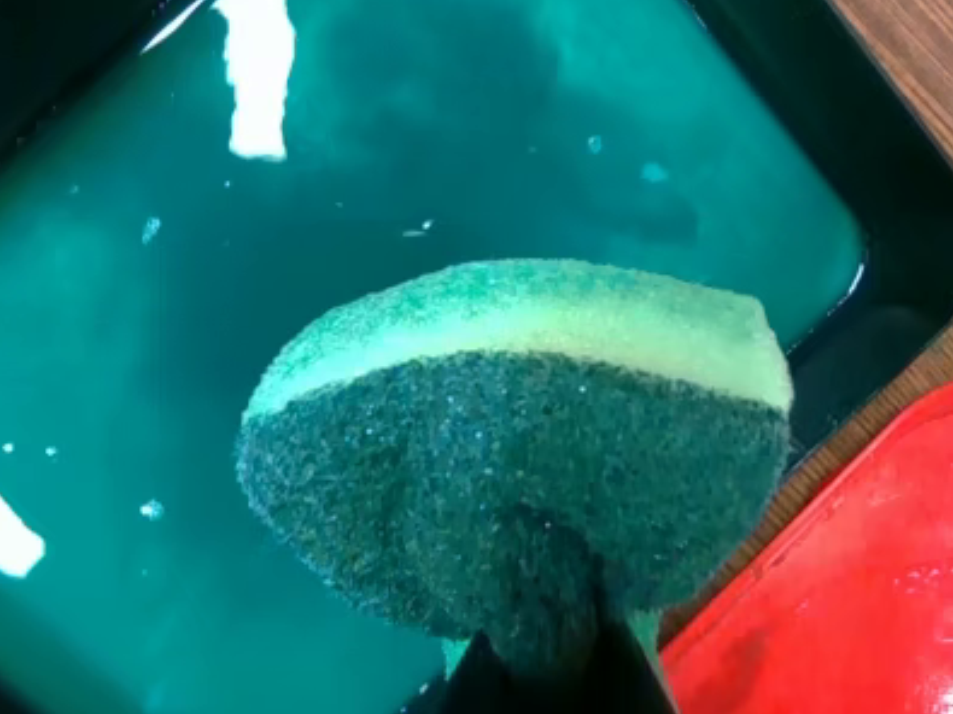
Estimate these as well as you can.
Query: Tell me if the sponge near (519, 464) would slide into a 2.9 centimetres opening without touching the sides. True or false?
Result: False
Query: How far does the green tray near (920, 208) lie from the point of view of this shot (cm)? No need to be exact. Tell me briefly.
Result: 19 centimetres.
